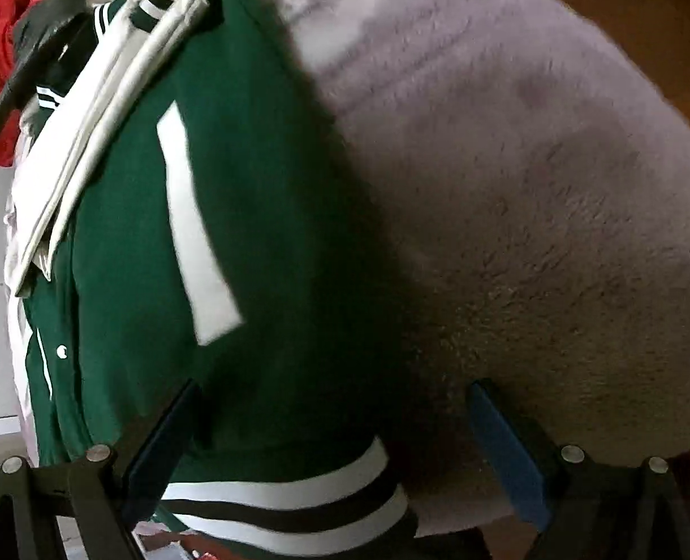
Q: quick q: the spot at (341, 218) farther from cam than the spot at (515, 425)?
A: Yes.
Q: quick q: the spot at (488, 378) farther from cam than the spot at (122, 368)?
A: No.
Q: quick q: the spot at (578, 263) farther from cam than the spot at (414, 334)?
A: No.
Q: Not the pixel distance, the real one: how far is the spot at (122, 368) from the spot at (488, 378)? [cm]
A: 19.0
